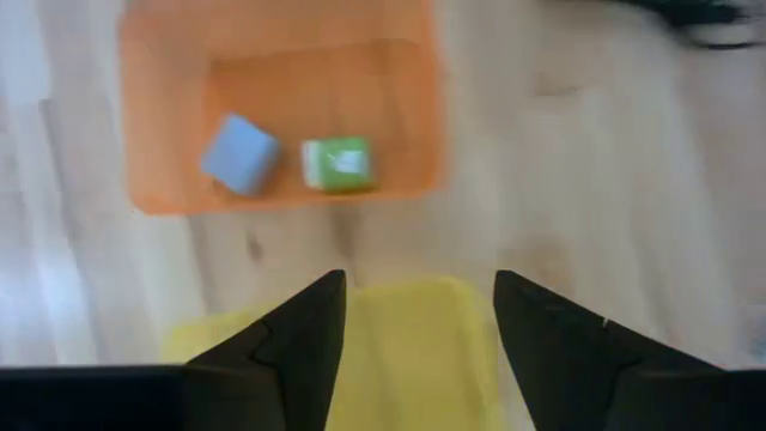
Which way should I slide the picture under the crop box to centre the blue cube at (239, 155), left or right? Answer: right
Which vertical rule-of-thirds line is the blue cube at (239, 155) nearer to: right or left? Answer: left
